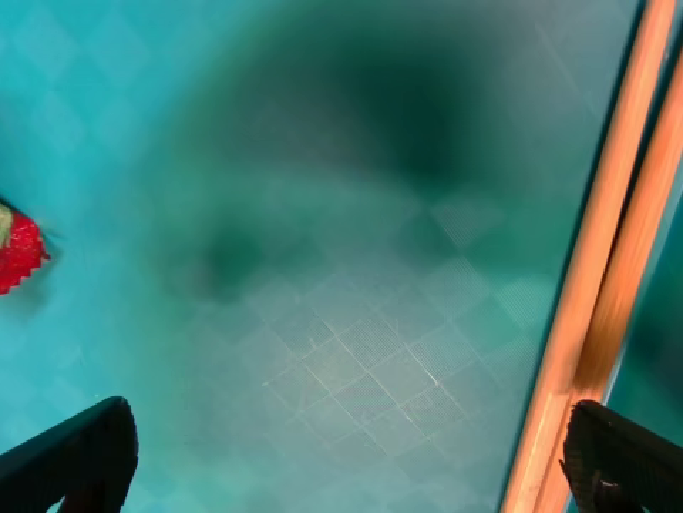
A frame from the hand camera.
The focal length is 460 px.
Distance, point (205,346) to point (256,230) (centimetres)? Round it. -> Approx. 4 centimetres.
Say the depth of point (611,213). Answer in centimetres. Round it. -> Approx. 9 centimetres.
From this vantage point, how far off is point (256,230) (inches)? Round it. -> Approx. 4 inches.
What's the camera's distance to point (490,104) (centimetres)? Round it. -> Approx. 9 centimetres.
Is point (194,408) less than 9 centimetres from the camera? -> Nope.
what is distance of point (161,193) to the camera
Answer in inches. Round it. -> Approx. 4 inches.
